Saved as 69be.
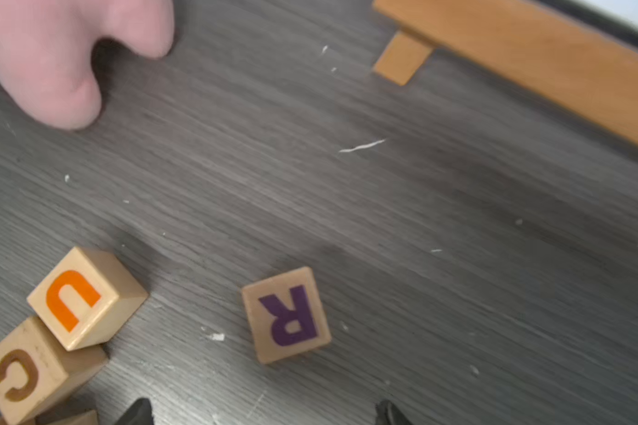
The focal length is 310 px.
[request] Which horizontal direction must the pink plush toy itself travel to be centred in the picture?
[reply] right
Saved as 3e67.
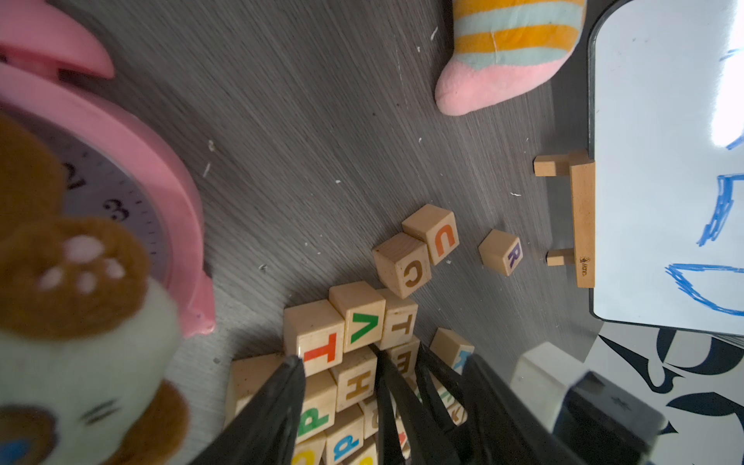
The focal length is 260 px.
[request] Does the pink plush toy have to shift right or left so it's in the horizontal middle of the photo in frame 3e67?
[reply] left
